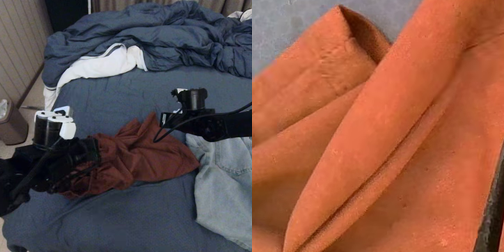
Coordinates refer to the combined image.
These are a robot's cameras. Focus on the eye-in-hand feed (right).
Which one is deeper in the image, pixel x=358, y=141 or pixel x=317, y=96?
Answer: pixel x=317, y=96
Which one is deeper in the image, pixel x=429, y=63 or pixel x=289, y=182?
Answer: pixel x=289, y=182
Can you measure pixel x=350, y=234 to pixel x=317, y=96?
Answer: approximately 2.4 in
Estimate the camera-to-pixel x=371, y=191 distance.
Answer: approximately 7.3 in
